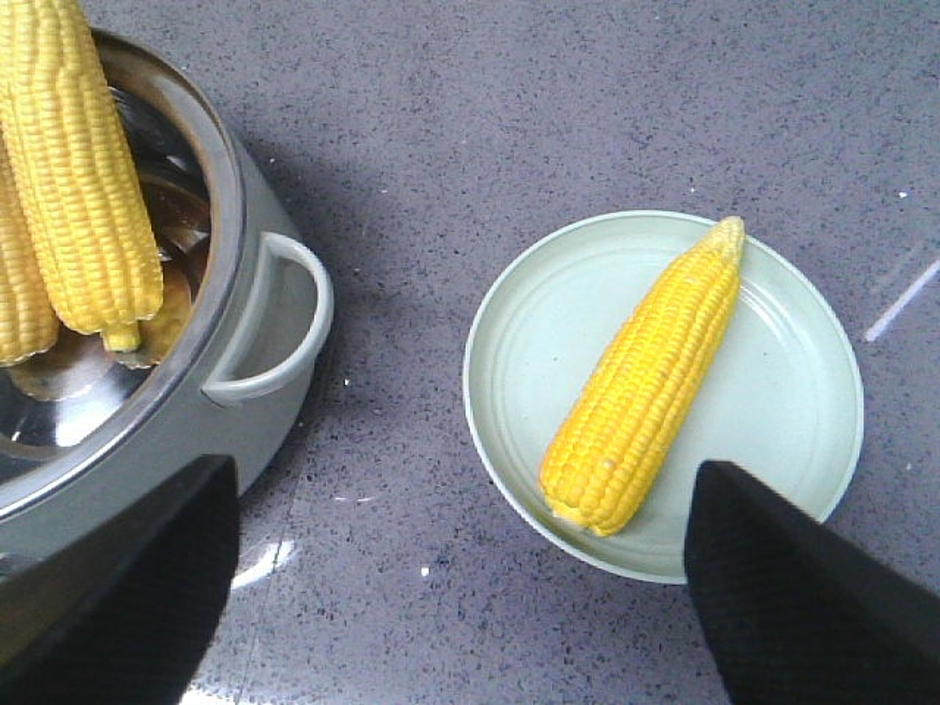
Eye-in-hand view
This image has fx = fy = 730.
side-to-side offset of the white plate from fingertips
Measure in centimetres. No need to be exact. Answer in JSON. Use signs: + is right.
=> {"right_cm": 16}
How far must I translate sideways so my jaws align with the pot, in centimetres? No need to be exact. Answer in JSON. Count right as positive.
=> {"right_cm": -14}
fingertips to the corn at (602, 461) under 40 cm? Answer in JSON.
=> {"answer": true}
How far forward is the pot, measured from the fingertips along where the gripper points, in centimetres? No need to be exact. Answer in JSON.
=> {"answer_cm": 13}
